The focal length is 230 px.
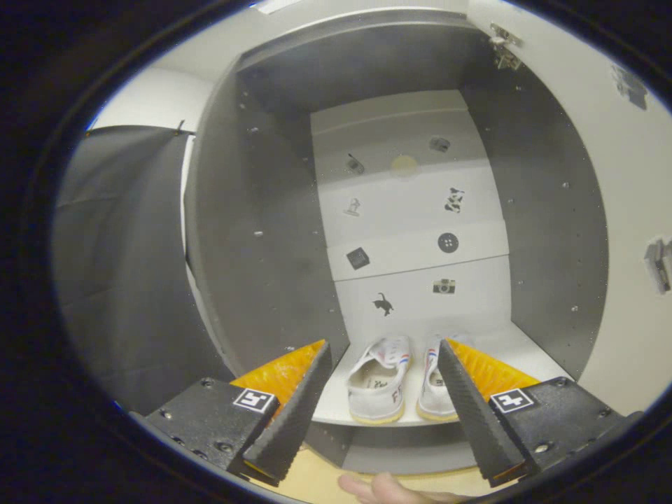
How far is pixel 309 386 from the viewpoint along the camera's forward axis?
0.320ft

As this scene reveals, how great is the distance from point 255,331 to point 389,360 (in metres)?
0.210

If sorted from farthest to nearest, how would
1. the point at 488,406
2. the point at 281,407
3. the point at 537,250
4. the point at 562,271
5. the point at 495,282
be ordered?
the point at 495,282, the point at 537,250, the point at 562,271, the point at 281,407, the point at 488,406

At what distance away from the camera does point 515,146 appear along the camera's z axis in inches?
8.31

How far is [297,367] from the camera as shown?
0.376 ft

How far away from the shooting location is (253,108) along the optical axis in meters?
0.240

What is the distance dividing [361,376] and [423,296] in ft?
0.679

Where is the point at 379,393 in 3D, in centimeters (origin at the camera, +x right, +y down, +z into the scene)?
(3.2, 15.3, 17.0)

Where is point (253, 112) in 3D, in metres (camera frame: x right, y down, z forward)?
(-0.132, -0.222, 0.242)

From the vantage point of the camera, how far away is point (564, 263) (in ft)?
0.514

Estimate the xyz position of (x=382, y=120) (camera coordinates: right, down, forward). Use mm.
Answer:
(81, -320, 390)

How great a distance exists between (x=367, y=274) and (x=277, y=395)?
35.7 cm

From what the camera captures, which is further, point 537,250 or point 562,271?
point 537,250

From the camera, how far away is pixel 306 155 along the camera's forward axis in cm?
40.8

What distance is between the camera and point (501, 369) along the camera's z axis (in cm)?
7.9

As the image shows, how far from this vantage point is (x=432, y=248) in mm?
382

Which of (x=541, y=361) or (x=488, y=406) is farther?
(x=541, y=361)

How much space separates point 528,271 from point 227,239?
1.372 ft

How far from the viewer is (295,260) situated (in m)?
0.329

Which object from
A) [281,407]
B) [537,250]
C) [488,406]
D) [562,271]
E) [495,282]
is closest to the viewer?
[488,406]

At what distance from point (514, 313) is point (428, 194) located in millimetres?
321

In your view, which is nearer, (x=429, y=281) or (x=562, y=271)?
(x=562, y=271)

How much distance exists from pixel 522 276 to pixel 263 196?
427mm
